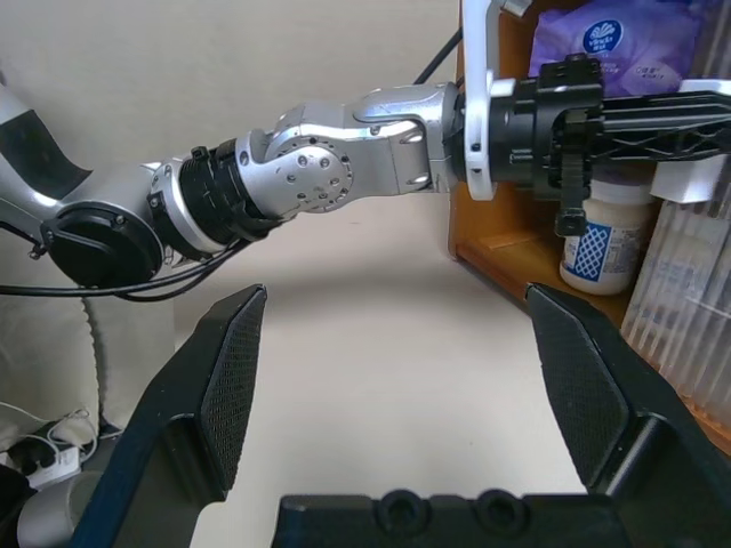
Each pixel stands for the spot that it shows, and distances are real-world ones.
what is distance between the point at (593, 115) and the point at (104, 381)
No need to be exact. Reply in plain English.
The distance is about 134 cm.
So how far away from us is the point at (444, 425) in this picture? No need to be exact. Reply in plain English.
That's 29 cm.
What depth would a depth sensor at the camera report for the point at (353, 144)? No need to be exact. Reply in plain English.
Approximately 23 cm.
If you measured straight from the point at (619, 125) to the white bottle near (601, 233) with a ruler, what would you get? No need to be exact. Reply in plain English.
Roughly 18 cm.
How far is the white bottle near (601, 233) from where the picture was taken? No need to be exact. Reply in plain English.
35 cm from the camera.
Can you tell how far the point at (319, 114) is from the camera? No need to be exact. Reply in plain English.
It's about 24 cm away.
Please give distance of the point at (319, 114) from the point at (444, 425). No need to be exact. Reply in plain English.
Close to 20 cm.
